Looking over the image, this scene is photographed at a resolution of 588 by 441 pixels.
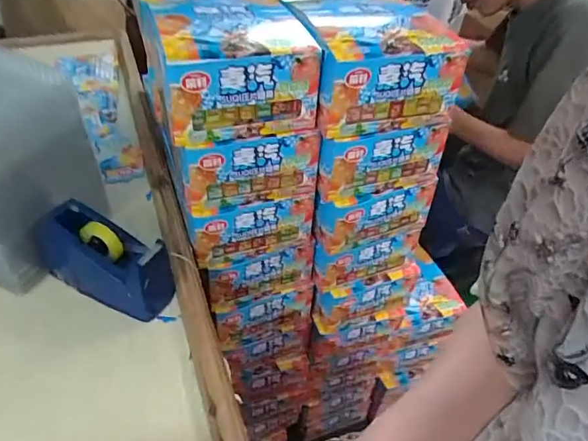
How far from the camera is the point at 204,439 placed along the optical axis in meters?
0.398

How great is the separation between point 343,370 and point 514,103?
610 millimetres

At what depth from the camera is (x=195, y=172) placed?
48.3 cm

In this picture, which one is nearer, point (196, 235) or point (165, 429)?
point (165, 429)

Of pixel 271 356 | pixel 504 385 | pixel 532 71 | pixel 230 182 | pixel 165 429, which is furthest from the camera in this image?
pixel 532 71

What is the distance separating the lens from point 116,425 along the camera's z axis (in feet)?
1.308

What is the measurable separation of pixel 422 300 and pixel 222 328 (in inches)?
16.39

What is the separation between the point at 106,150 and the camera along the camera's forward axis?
67.9cm

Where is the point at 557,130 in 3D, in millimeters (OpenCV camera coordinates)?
(138, -47, 244)

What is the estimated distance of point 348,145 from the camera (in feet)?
1.655

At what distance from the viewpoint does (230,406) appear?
41.1 cm

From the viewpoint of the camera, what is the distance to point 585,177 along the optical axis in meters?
0.210

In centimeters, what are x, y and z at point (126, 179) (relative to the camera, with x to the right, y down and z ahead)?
(-23.7, -5.8, 64.0)

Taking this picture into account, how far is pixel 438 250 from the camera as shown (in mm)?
1210

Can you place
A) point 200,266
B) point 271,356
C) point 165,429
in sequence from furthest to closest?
point 271,356 → point 200,266 → point 165,429

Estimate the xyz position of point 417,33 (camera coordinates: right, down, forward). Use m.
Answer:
(0.130, -0.197, 0.484)

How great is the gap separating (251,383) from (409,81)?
20.97 inches

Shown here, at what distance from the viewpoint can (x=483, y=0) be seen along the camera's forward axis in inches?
36.02

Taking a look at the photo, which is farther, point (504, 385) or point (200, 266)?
point (200, 266)

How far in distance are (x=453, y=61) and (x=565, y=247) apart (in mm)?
309

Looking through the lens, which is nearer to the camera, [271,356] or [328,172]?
[328,172]

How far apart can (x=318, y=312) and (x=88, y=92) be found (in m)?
0.548

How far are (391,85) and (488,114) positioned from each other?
56.4cm
